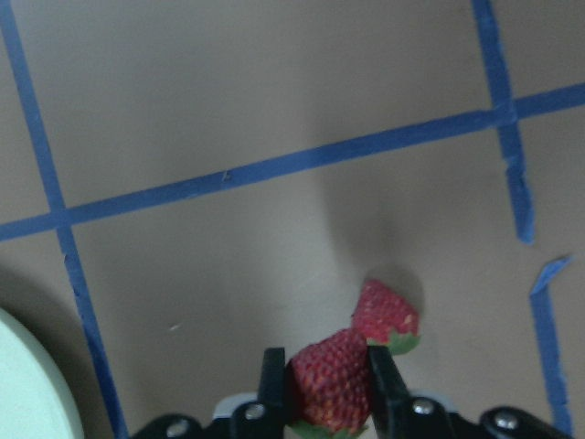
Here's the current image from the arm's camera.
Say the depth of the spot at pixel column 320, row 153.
21.0 cm
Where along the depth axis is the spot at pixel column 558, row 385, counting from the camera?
20.8 cm
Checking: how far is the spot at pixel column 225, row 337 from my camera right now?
23.0 cm
